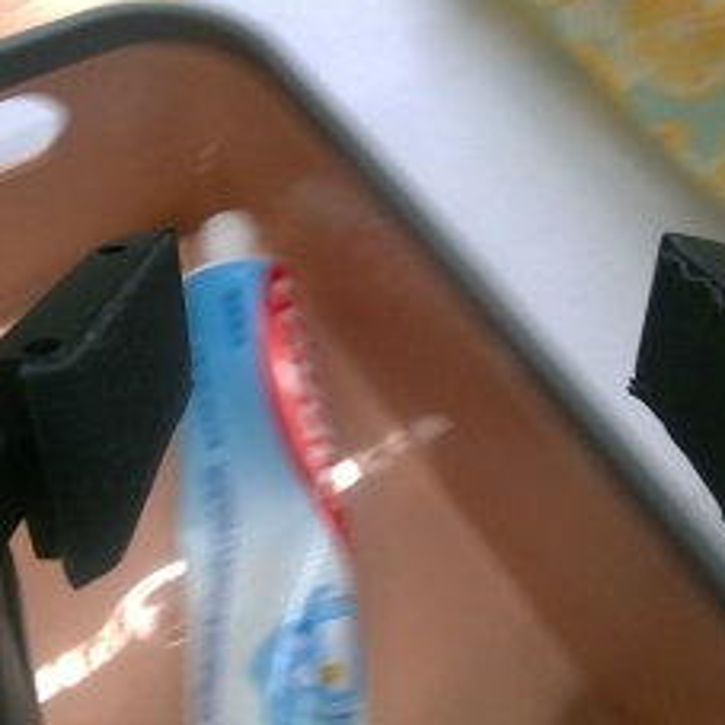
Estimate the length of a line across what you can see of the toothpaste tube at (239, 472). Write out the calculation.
True size ~ 4.2 cm
Edges: (182, 477), (328, 466)
Size in the image = sqrt((328 - 182)**2 + (477 - 466)**2) = 146 px
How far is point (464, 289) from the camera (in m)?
0.157
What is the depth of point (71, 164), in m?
0.212
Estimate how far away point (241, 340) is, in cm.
19.7
